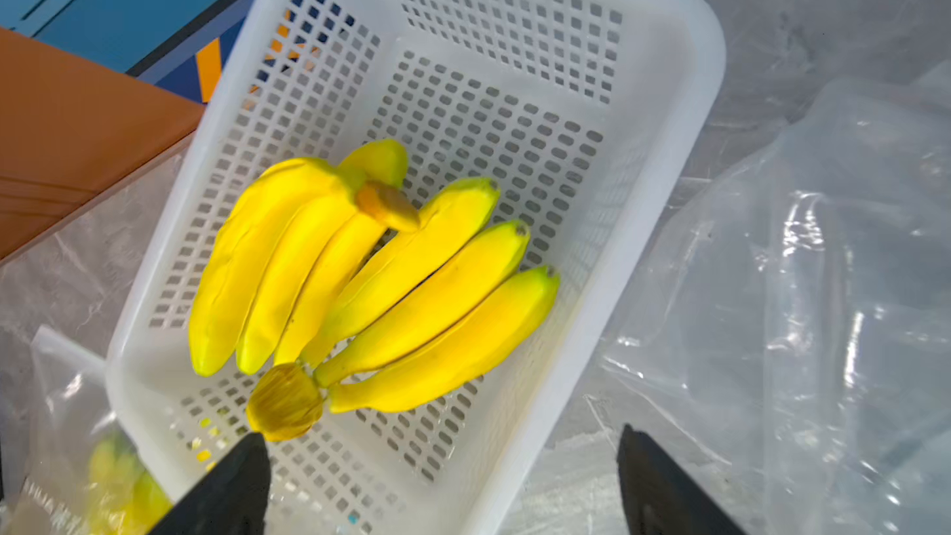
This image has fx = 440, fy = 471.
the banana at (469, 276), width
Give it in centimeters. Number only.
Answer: 2.7
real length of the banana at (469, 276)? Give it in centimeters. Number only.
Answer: 13.3
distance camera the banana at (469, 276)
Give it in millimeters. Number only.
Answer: 252
